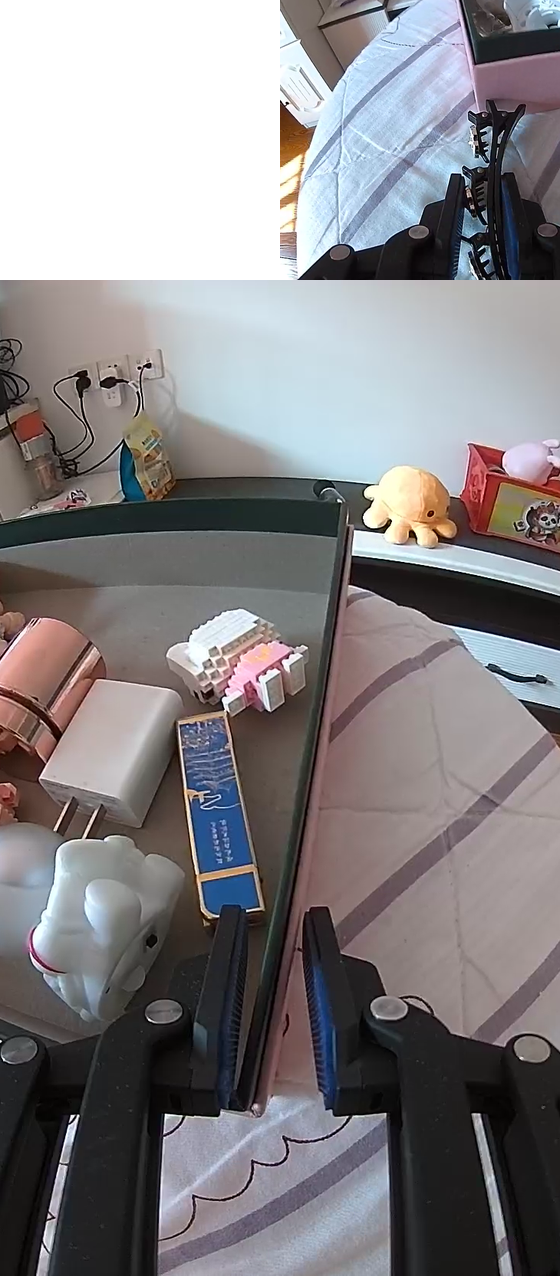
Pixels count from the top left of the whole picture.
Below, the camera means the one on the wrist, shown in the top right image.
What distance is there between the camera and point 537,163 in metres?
0.126

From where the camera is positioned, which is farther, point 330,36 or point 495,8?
point 330,36

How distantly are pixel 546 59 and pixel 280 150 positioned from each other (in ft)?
4.622

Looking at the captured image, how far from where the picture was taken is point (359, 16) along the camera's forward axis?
92.0cm

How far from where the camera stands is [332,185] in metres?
0.155

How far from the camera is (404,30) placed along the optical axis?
22.5 cm

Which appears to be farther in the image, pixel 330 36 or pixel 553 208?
pixel 330 36

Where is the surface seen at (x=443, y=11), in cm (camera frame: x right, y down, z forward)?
(1.8, -12.2, 22.7)

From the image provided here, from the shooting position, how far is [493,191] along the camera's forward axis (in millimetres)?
107

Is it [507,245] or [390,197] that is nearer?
[507,245]

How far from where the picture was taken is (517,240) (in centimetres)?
7.2

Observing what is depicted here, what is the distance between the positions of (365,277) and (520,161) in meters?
0.097

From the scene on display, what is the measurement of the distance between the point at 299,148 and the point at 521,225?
131.1 centimetres

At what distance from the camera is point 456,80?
173mm

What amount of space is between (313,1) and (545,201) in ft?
3.669

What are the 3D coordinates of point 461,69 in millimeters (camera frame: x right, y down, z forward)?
(28, -50, 178)

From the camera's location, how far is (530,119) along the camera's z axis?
14.2 cm
